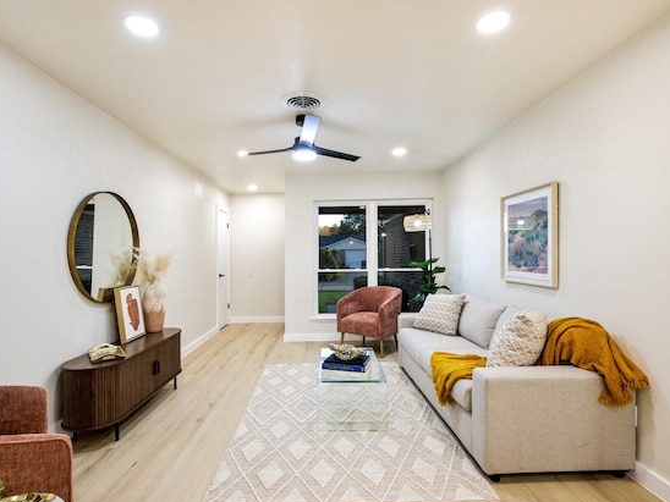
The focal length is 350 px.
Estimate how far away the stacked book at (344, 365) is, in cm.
270.9
